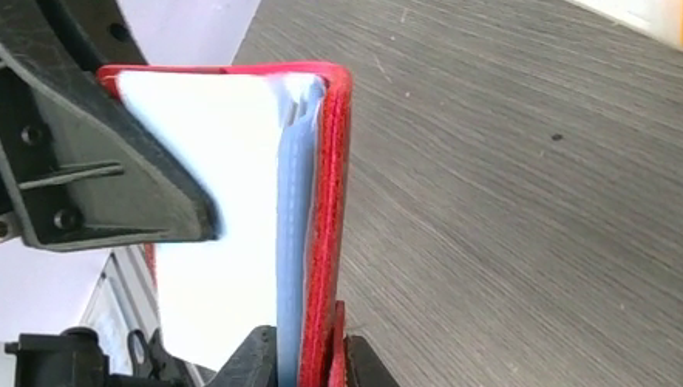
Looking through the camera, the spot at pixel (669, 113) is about 31.3 cm away.
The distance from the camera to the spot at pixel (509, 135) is 38.4 cm.
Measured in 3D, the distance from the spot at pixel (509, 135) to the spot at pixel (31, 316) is 65.6 cm.
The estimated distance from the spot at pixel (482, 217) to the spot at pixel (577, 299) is 7.9 cm.
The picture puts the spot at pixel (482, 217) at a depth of 38.0 cm.
